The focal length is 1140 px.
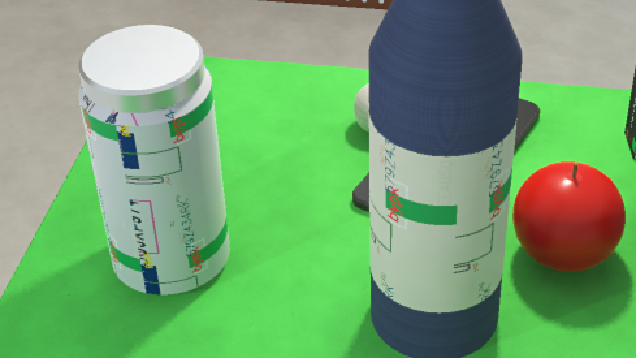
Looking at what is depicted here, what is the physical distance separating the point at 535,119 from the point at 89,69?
1.109 ft

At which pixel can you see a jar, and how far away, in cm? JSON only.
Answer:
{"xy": [155, 156], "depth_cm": 62.5}

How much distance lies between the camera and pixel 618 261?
707mm

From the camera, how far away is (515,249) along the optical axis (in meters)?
0.719

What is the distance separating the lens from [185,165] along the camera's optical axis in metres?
0.637

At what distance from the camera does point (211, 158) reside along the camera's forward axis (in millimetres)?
653

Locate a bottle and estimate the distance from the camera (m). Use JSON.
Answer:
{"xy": [442, 117], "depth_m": 0.540}

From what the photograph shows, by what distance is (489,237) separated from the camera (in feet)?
1.974

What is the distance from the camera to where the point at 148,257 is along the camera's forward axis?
67.3 cm

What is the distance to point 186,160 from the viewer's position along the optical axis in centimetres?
63.5

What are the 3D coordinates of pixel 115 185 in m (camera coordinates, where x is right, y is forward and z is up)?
(-0.112, 0.644, -0.003)

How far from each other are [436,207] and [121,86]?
176 mm

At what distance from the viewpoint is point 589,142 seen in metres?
0.798

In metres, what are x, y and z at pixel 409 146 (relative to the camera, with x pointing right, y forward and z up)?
(0.045, 0.558, 0.016)
